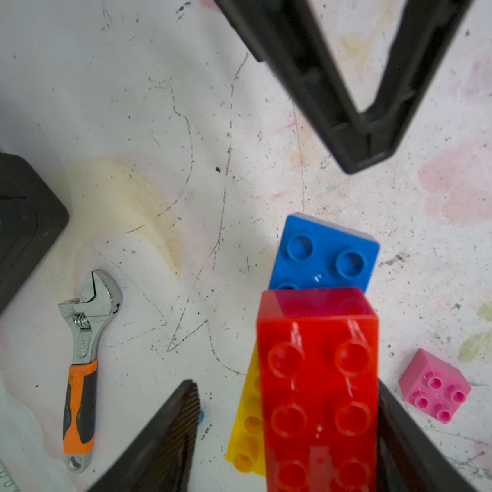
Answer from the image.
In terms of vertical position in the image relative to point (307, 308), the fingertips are further down.
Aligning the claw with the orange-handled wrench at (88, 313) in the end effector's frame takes 17 cm to the left and 7 cm down.
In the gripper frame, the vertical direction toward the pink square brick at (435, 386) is down.
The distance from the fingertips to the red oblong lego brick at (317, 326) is 4 cm.
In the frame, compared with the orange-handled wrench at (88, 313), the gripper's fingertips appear lower.
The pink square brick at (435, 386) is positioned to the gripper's right.
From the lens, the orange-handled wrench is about 24 cm away.
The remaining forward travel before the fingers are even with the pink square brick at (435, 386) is 6 cm.
